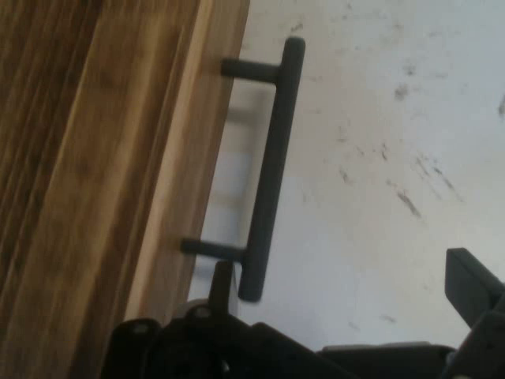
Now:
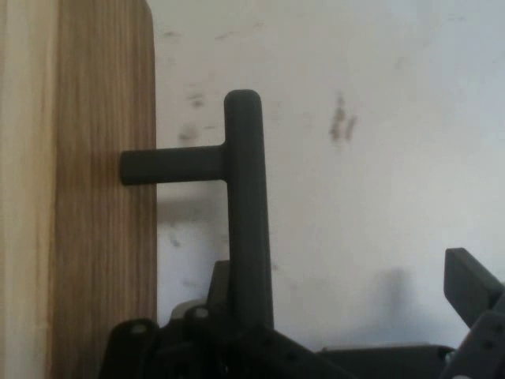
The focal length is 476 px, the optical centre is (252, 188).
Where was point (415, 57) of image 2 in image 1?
out of view
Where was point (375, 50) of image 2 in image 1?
out of view
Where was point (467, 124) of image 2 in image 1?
out of view
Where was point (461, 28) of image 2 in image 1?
out of view
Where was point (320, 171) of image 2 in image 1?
[490, 133]
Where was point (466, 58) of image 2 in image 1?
out of view
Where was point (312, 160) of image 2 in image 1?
[485, 125]
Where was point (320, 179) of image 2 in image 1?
[489, 138]
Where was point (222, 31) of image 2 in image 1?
[435, 31]
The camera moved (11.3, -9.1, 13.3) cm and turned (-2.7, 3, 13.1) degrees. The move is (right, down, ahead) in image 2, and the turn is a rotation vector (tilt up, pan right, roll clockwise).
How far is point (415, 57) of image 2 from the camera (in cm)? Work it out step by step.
Match in image 1: out of view, so can't triangulate
Depth by eye ≈ 25.6 cm
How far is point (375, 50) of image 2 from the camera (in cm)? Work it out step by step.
Match in image 1: out of view, so can't triangulate
Depth by eye ≈ 25.8 cm
